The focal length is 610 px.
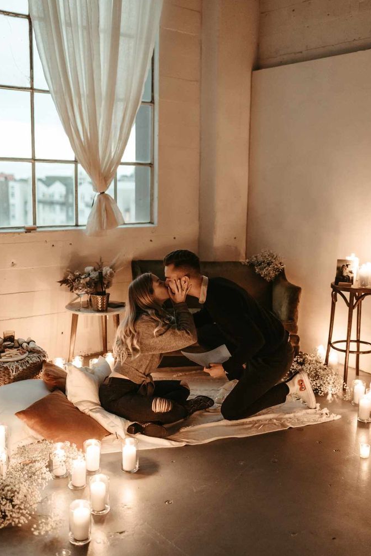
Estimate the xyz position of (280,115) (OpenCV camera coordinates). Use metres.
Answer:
(0.89, -1.51, 5.67)

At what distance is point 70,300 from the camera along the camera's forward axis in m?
5.33

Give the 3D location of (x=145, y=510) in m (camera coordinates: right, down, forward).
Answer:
(-0.20, 1.16, 3.01)

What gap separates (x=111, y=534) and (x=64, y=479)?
603mm

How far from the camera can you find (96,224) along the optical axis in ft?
17.1

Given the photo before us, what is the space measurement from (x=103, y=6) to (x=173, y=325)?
2.89m

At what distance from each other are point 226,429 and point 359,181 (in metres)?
2.40

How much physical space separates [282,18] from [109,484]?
14.7 feet

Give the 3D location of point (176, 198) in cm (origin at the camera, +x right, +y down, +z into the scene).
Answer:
(-9, -76, 588)

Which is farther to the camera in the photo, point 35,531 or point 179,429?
point 179,429

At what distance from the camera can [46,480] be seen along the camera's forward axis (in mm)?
3270

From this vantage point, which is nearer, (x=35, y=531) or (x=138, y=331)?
(x=35, y=531)

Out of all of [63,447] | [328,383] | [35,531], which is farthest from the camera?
[328,383]

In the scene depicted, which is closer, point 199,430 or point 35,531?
point 35,531

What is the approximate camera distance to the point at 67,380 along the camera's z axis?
3846 millimetres

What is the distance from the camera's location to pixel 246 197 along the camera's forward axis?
6.10 metres

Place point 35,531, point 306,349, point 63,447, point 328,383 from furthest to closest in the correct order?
1. point 306,349
2. point 328,383
3. point 63,447
4. point 35,531

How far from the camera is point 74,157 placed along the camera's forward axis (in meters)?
5.29

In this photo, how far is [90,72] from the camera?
195 inches

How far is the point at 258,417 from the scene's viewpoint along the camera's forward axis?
411 centimetres

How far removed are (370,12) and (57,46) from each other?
2.51 m

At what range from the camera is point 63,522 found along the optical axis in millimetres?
2905

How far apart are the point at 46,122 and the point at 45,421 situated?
2666 millimetres
